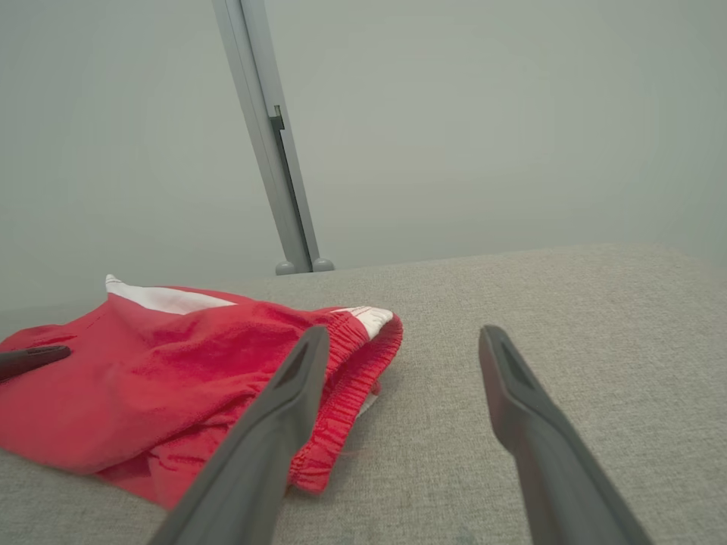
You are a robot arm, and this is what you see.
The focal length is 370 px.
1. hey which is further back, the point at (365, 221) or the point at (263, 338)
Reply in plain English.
It's the point at (365, 221).
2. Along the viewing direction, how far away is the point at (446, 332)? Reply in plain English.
Depth: 25.7 centimeters.
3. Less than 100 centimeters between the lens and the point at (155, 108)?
Yep.
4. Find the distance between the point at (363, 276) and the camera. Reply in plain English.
Somewhere near 36.6 centimeters.
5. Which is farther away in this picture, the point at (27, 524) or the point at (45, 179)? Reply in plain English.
The point at (45, 179) lies farther out.
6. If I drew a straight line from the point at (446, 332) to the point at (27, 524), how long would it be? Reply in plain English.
Approximately 24.3 centimeters.
